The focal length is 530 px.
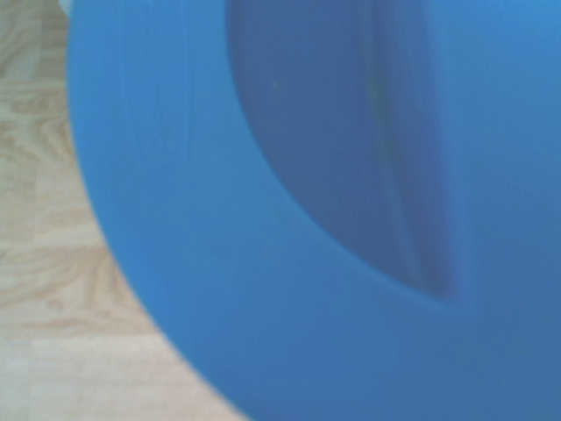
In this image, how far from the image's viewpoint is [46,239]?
0.31 m

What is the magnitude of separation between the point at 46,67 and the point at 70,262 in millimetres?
120

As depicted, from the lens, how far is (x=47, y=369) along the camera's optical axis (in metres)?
0.30

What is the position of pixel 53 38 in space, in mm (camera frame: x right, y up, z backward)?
(-140, 103, -328)

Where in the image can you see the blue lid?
(308, 219)

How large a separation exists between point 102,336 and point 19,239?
0.07m

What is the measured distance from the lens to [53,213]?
1.031ft

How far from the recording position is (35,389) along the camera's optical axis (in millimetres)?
301

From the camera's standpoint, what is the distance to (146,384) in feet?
0.99

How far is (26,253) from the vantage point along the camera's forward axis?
1.020ft

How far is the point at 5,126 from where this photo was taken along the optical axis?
0.32 m

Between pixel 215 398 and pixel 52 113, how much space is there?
193 millimetres

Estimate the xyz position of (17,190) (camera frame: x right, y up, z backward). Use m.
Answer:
(-0.156, 0.009, -0.316)

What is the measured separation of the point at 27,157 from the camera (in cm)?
31.9

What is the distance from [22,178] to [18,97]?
0.05m
